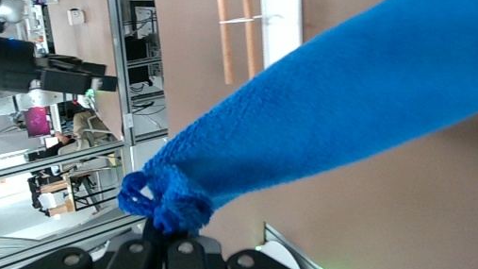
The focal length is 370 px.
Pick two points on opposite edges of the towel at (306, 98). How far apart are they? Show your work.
True span ~ 6.2 cm
Opposite edges: (288, 55), (335, 168)
Span in pixels = sqrt((335 - 288)**2 + (168 - 55)**2) = 122 px
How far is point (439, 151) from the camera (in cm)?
50.8
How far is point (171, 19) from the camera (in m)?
1.218
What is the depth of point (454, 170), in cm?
49.5
